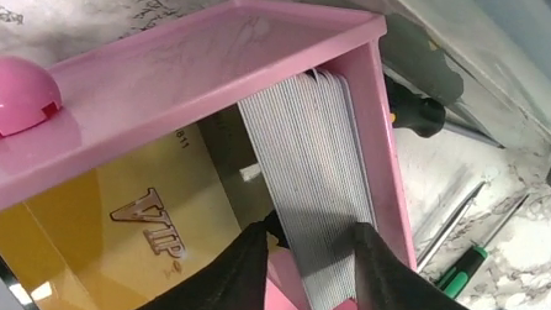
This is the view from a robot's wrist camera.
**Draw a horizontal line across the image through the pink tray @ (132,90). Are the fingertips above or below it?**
below

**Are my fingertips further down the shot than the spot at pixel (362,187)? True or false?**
true

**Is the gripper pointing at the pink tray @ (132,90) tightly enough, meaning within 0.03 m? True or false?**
false

